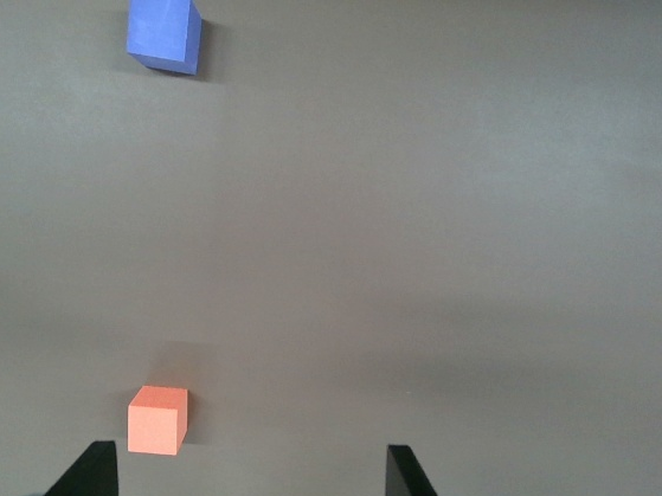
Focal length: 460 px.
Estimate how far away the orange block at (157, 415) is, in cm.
58.4
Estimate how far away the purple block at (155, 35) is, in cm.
47.9
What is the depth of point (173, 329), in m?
0.593
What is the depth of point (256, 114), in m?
0.533
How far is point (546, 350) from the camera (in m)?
0.598
